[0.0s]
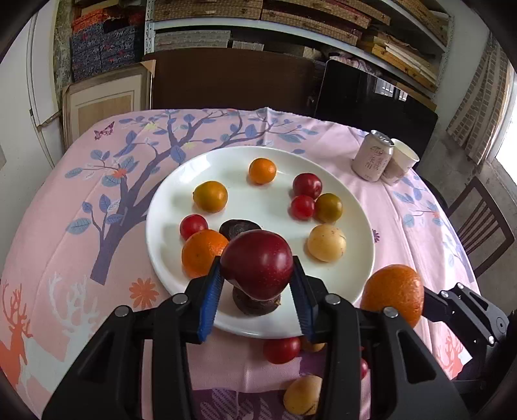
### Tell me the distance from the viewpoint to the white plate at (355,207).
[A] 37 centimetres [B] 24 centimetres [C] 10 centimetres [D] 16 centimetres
[B]

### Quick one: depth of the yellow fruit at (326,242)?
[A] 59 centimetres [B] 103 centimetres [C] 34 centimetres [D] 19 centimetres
[D]

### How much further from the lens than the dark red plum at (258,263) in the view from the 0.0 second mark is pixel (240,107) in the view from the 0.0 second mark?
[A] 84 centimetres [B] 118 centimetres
[A]

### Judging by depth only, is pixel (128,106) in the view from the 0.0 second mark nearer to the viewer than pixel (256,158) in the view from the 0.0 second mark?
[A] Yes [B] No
[B]

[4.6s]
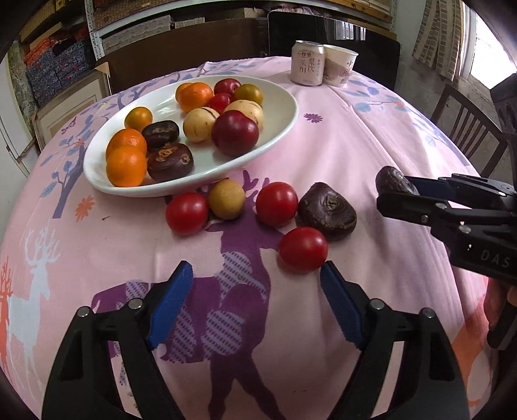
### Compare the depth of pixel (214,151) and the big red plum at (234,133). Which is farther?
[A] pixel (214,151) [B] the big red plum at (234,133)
[A]

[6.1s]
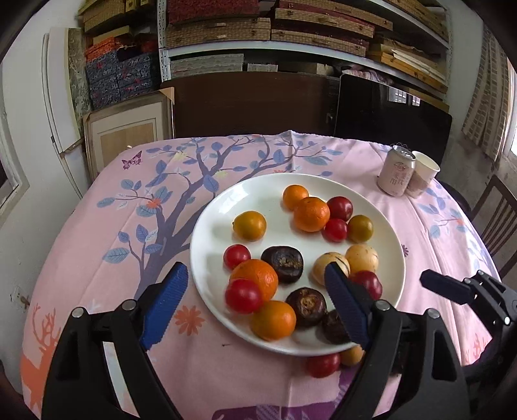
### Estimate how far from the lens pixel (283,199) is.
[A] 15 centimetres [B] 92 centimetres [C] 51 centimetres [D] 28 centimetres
[D]

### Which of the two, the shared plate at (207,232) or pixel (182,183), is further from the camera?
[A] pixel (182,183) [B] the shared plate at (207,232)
[A]

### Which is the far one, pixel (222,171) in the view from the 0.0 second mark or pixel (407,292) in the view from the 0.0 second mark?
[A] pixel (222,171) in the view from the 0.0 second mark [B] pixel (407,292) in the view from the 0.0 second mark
[A]

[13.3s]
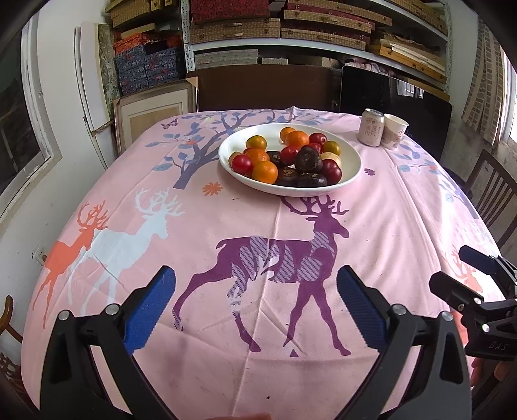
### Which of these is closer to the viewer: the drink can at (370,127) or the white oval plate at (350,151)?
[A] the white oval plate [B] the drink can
[A]

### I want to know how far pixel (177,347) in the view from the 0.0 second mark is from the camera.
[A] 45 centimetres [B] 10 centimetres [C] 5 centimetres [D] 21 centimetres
[C]

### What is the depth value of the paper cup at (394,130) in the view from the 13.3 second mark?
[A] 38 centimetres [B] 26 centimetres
[A]

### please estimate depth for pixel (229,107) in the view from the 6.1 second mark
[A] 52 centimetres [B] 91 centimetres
[B]

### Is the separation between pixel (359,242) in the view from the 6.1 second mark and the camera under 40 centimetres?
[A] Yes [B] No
[A]

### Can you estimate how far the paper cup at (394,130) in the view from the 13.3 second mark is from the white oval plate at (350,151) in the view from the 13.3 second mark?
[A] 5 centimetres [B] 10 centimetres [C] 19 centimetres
[C]

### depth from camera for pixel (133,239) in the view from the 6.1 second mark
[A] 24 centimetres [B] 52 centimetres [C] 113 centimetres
[A]

